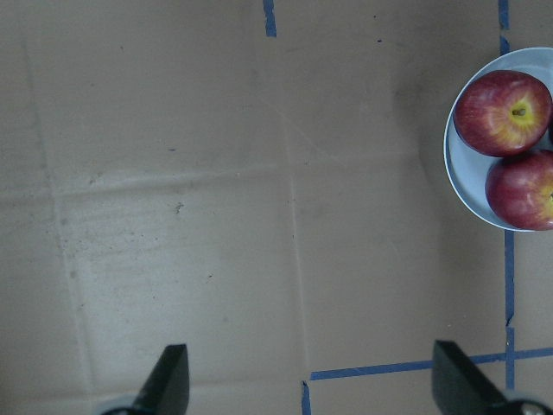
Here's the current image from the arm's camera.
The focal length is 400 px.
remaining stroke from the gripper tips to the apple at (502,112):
8.0 inches
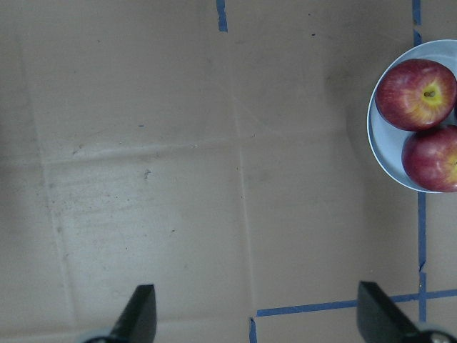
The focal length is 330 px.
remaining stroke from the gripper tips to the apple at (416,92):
7.9 inches
